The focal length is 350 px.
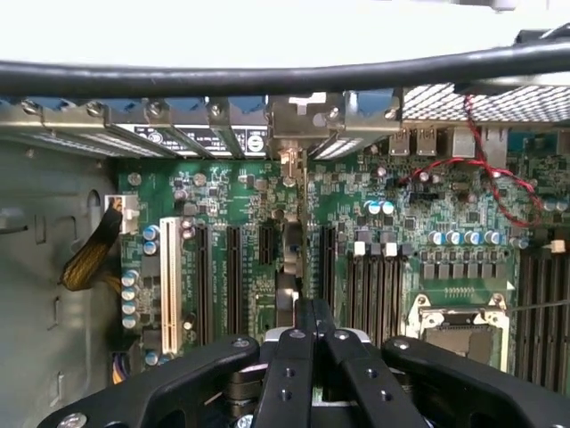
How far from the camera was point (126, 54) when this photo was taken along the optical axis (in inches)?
3.00

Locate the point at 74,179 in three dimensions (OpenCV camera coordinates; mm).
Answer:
(-113, -21, 188)

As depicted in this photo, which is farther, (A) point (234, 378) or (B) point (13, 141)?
(B) point (13, 141)

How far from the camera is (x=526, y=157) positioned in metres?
0.241

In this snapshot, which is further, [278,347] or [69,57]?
[278,347]

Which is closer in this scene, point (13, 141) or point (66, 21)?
point (66, 21)

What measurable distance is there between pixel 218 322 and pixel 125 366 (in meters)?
0.060

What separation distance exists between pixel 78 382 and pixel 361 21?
0.222m

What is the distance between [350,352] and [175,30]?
96 mm

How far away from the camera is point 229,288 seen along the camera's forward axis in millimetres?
231

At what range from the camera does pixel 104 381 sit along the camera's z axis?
0.222 metres

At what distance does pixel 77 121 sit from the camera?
0.117 metres

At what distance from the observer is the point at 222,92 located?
83 mm

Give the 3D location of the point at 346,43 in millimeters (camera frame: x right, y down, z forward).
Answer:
(14, -40, 79)

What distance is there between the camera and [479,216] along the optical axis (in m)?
0.242

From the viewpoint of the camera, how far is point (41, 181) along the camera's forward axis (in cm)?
15.9

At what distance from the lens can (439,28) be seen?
0.265ft

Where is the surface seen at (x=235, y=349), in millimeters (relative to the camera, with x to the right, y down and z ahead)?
(-14, 39, 103)

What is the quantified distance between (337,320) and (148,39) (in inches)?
8.11

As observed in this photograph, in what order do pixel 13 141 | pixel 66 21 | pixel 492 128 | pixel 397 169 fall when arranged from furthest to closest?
pixel 397 169, pixel 492 128, pixel 13 141, pixel 66 21

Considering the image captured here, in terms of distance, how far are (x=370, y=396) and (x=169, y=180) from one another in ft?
0.619

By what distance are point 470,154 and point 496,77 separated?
0.466 ft

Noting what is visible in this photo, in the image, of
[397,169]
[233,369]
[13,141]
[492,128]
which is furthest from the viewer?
[397,169]
